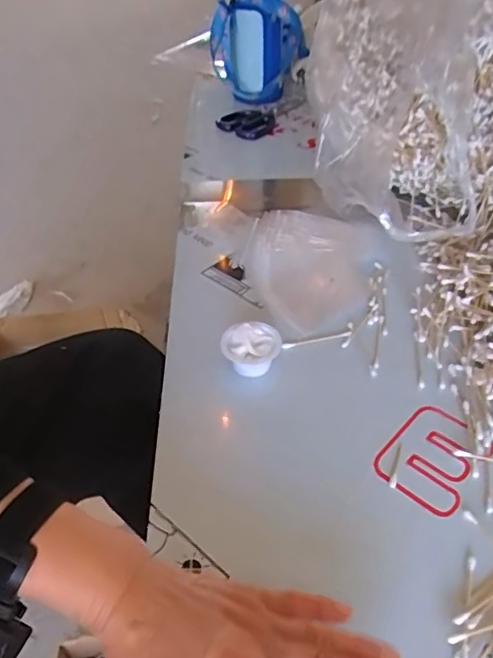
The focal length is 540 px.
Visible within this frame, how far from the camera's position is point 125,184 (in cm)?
172.5

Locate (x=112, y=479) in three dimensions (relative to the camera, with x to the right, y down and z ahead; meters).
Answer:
(-0.130, 0.146, 0.517)

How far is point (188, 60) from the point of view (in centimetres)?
118.7

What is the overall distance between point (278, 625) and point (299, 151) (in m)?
0.728

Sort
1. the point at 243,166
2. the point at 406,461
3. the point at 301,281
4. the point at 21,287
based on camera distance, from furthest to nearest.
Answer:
the point at 21,287, the point at 243,166, the point at 301,281, the point at 406,461

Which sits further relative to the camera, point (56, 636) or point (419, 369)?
point (56, 636)

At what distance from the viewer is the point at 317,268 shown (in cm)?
59.7

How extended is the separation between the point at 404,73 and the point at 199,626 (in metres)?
0.610

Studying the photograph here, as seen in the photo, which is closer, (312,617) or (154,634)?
(154,634)

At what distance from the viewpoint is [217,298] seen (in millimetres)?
584

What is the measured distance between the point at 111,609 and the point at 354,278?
1.362 feet

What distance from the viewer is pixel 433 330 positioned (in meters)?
0.528

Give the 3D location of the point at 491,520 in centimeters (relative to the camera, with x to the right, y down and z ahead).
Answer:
(17.9, 13.9, 38.5)

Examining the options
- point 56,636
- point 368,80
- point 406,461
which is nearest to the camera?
point 406,461

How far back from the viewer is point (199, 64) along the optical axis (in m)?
1.126

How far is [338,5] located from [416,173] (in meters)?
0.256

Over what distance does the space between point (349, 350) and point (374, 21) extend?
1.341ft

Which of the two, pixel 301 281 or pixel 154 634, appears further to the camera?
pixel 301 281

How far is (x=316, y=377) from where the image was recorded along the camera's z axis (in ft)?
1.638

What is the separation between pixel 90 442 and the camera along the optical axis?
0.519 metres

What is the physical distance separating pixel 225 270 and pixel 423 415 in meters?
0.274

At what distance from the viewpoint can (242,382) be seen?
51.7cm

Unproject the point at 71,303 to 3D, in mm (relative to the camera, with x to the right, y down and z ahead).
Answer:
(-411, -59, 1269)
